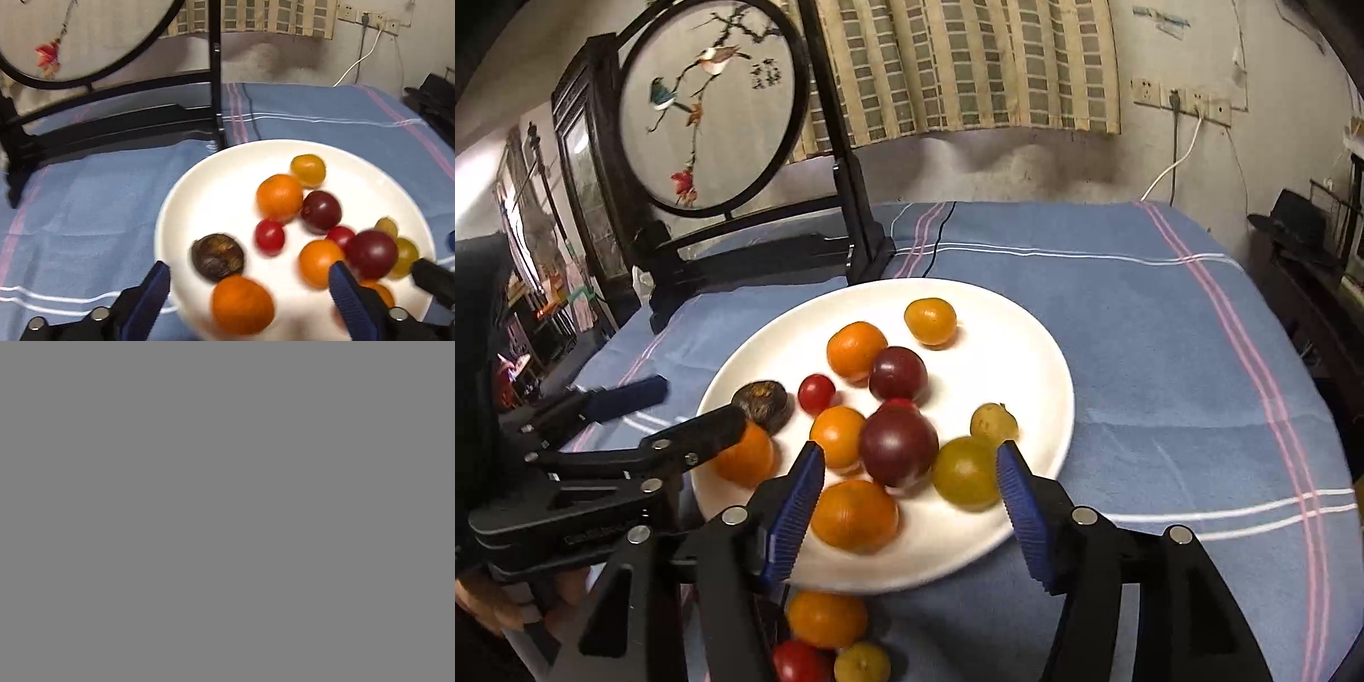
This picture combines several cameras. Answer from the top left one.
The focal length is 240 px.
Give your best guess for how wide the small red tomato at (270, 236) is. [centimetres] Answer in JSON.
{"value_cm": 2.7}
Judging from the image, how far is the white plate at (221, 187) from the small red tomato at (270, 236), in centimetres? Answer in JSON.
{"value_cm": 8.9}
Given the small red tomato at (270, 236) and the dark red plum at (372, 254), return the one farther from the camera. Answer in JSON.
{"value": "small red tomato"}
